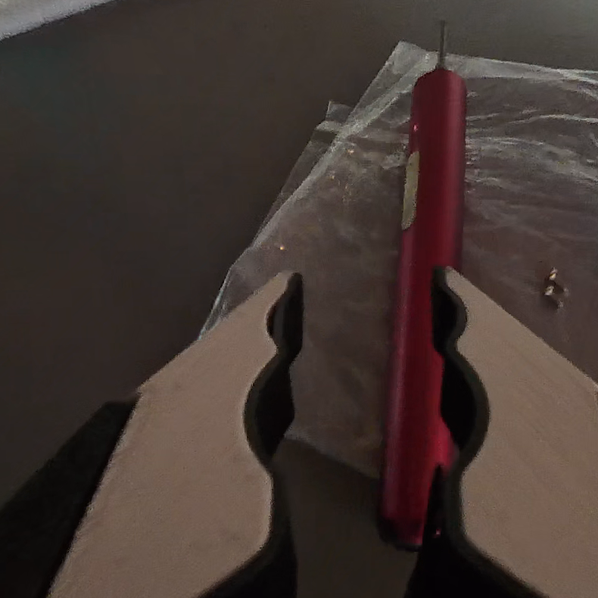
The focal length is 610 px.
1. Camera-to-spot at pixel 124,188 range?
~248 millimetres
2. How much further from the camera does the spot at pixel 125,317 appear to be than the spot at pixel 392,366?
~43 millimetres
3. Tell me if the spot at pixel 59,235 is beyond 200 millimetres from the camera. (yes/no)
yes
